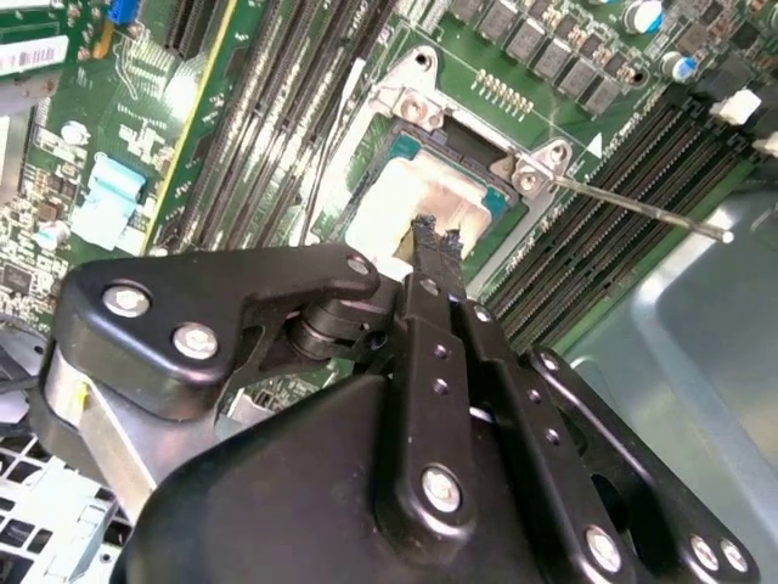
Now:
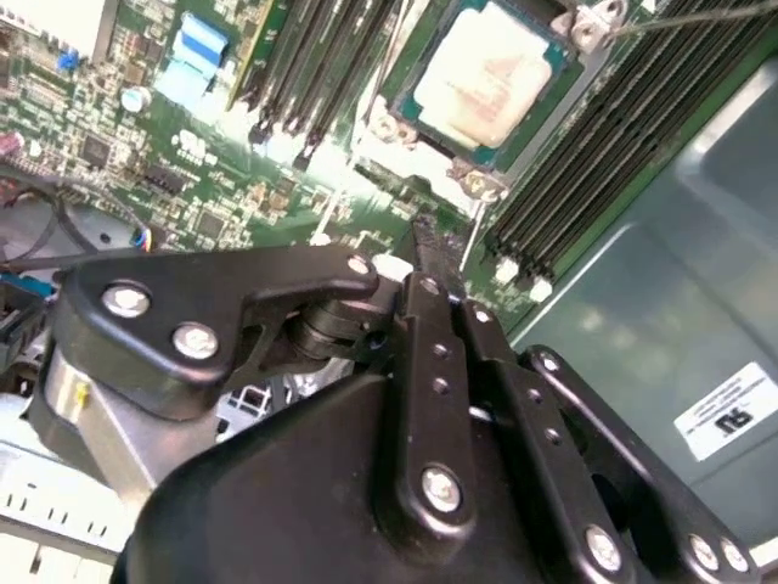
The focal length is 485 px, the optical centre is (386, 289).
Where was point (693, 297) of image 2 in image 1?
hidden
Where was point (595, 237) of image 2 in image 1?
hidden
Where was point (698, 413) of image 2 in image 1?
out of view
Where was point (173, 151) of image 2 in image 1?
hidden
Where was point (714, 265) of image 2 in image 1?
[660, 444]
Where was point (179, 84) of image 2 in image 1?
[95, 224]
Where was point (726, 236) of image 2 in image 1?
[674, 410]
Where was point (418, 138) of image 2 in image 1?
hidden
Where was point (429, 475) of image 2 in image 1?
on the gripper
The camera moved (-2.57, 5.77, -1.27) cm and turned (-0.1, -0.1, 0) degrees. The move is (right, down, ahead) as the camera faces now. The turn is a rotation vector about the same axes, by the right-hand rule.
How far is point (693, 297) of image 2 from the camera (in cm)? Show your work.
Match in image 1: hidden, so can't triangulate
Depth by eye ≈ 16.9 cm
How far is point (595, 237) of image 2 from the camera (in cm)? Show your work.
Match in image 1: hidden, so can't triangulate
Depth by eye ≈ 22.8 cm
